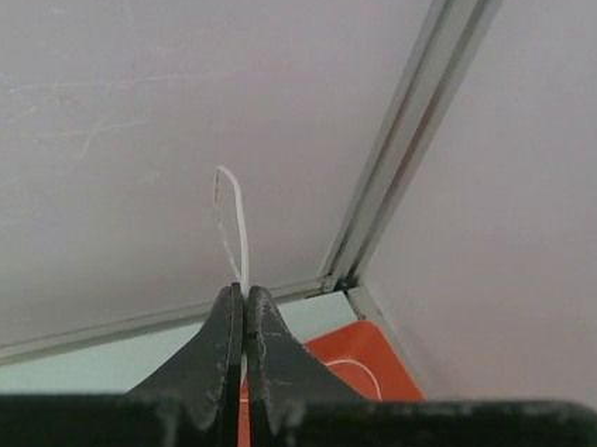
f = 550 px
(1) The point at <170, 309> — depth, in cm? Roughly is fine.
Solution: 53 cm.
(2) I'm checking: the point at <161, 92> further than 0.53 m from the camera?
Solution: No.
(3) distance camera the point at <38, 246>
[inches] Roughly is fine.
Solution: 16 in.
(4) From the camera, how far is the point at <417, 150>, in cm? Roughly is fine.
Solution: 47 cm.
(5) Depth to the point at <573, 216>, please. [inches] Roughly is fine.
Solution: 14 in.
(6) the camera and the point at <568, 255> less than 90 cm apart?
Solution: Yes.
